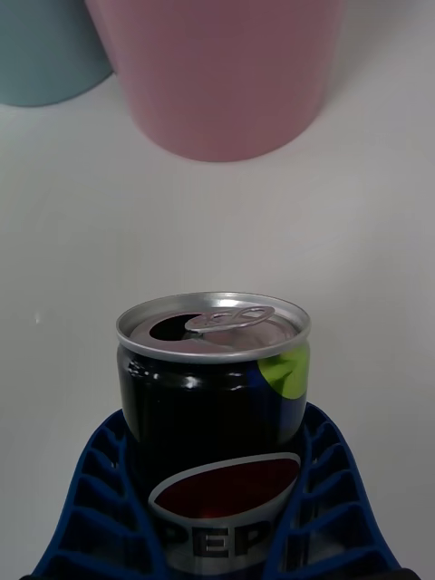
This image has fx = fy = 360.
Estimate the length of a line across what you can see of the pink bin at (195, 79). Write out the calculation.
Physical span ≈ 13.3 cm
Edge pixels: (120, 80), (326, 80)
Span in pixels = 326 - 120 = 206 px
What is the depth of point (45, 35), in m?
0.234
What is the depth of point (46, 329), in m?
0.219
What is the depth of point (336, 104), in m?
0.256
